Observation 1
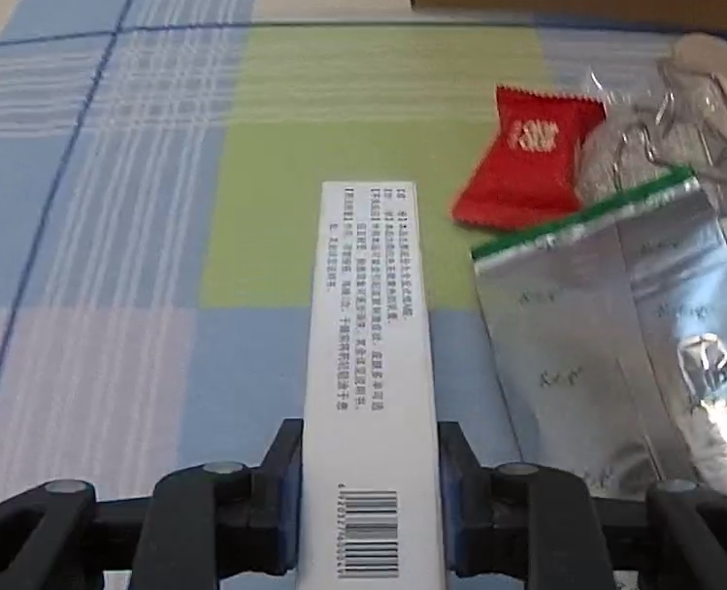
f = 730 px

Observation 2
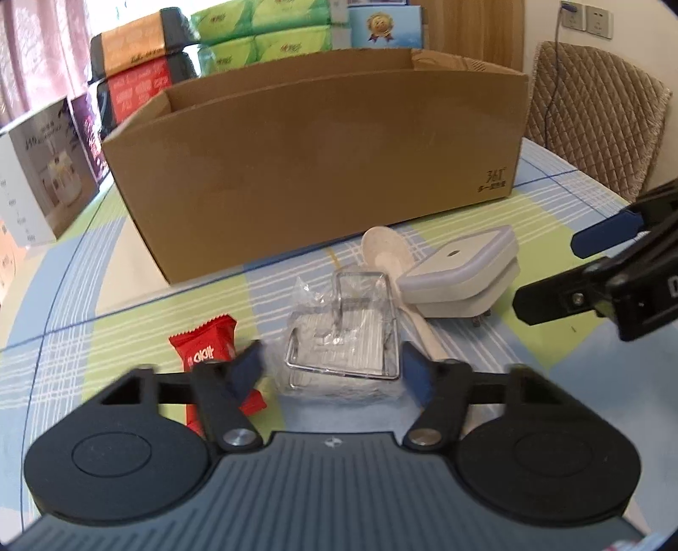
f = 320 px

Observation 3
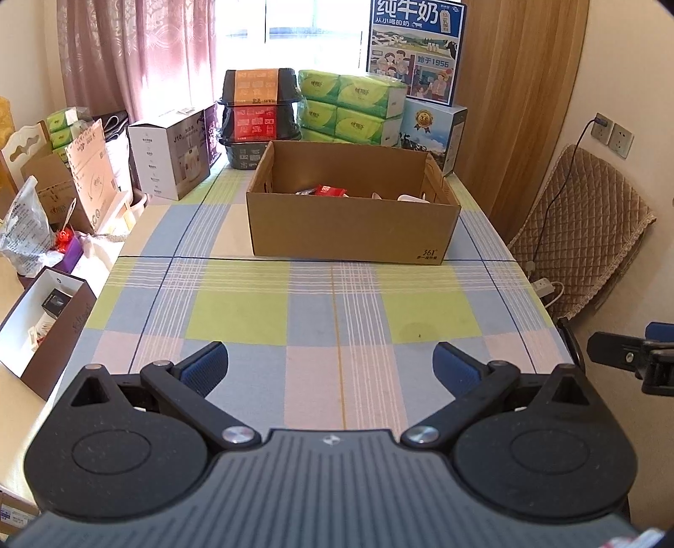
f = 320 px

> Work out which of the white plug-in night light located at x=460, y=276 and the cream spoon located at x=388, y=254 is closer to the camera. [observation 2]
The white plug-in night light.
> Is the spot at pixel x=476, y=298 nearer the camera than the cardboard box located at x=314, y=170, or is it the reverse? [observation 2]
The spot at pixel x=476, y=298.
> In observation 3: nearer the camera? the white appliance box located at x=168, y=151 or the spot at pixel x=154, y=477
The spot at pixel x=154, y=477.
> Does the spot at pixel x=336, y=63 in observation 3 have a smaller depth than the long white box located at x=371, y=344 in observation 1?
Nope.
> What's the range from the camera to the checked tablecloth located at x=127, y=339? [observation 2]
Roughly 19.9 centimetres.
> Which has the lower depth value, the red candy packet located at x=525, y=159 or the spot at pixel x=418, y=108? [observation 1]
The red candy packet located at x=525, y=159.
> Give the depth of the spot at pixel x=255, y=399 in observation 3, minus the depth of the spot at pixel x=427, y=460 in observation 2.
29.8 centimetres.
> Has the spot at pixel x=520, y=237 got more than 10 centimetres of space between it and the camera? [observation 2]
Yep.
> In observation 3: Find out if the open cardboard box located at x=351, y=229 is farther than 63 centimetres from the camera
Nope.
